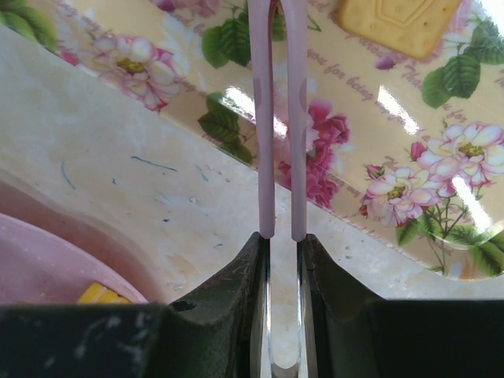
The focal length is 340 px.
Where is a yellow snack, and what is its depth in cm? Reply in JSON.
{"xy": [403, 24], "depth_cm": 12.0}
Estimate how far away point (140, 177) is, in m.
0.184
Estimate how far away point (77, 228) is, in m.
0.213
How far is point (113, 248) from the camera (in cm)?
22.0
